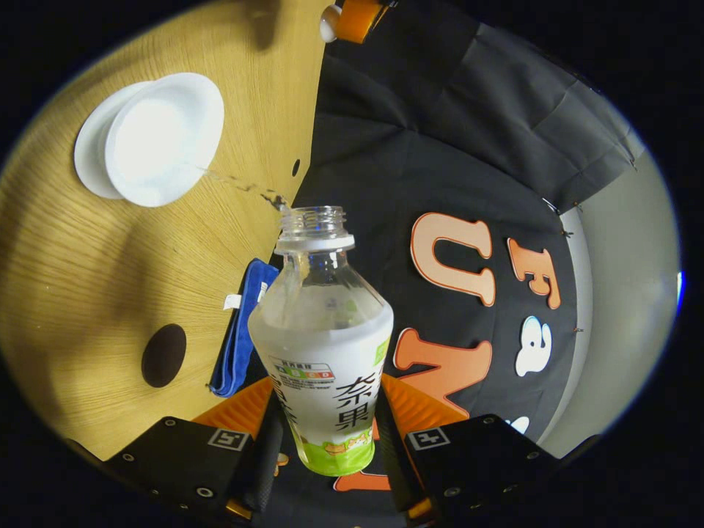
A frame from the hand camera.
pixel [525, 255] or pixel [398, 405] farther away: Pixel [525, 255]
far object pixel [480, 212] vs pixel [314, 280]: Pixel [480, 212]
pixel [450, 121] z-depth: 0.667 m
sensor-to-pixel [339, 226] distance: 0.090 m
